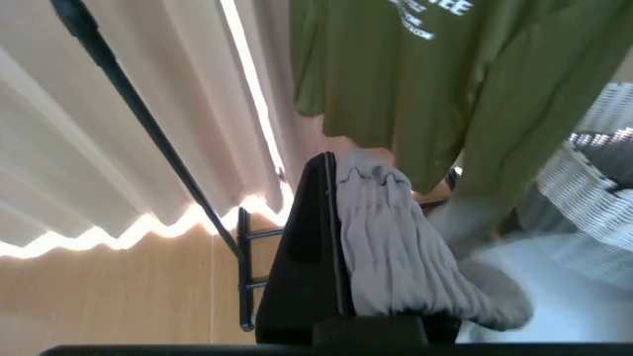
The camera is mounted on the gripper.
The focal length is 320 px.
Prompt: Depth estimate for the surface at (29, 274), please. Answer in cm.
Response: 115.1 cm

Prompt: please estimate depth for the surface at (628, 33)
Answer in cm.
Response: 27.8 cm

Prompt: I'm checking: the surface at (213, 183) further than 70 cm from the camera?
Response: Yes

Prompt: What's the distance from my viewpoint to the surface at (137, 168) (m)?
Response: 0.911 m

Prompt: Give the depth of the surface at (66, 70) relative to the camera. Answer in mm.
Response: 638 mm

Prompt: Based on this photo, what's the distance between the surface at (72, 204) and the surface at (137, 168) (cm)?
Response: 27.9 cm

